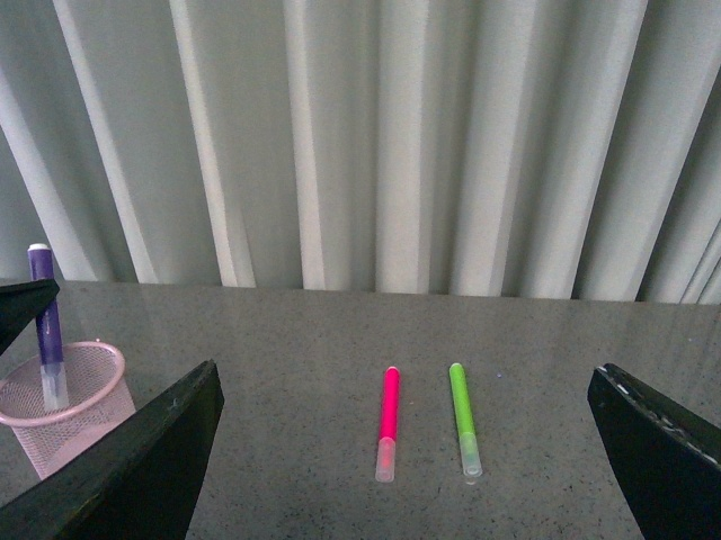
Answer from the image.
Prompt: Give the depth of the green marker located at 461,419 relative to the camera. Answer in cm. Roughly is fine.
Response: 43 cm

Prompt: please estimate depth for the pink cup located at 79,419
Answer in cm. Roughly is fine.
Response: 31 cm

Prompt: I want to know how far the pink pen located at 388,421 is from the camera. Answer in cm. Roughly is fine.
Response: 42 cm

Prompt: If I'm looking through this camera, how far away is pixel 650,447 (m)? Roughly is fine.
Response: 0.08 m

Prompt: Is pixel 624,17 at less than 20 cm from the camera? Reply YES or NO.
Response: NO

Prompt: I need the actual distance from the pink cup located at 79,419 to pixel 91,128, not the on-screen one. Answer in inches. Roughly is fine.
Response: 17 in

